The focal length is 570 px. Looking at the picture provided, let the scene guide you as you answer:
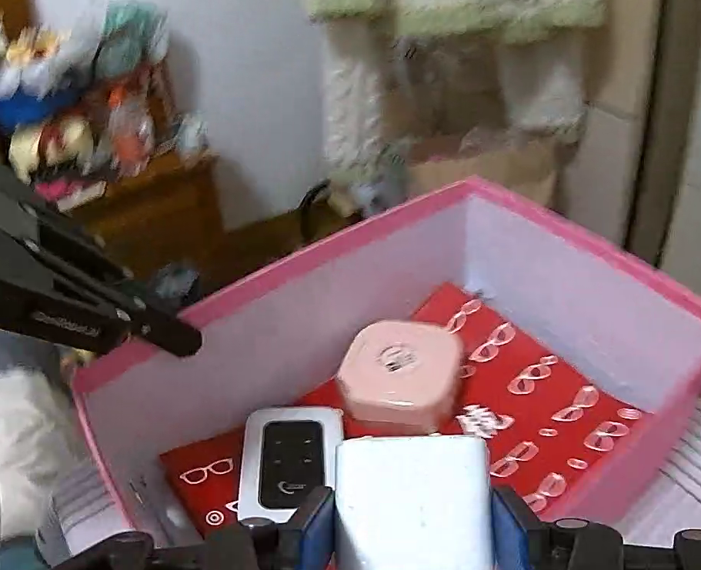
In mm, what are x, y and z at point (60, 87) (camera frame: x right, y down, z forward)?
(-630, -446, 1081)

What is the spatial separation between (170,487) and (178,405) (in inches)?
2.00

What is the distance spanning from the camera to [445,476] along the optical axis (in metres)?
0.126

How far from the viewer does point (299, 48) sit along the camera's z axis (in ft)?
4.988

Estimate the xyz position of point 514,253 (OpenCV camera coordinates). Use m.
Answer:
(0.111, -0.023, 0.380)

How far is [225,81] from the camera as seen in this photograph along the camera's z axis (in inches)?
57.83

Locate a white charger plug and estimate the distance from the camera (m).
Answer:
[412, 508], 0.122 m

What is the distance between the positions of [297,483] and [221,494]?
0.046 meters

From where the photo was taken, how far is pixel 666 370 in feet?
0.976

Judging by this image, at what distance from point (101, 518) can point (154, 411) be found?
0.098 metres

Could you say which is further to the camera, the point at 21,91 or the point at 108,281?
the point at 21,91

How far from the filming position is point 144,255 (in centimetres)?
119.3

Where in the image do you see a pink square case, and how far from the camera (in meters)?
(398, 377), 0.342 meters

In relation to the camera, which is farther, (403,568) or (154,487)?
(154,487)

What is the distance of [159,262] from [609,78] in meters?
1.055

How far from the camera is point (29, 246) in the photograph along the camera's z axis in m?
0.216

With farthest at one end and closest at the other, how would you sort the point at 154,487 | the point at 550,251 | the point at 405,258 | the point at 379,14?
the point at 379,14, the point at 405,258, the point at 550,251, the point at 154,487

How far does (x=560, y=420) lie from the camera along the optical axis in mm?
325

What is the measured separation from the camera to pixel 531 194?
119.0 centimetres
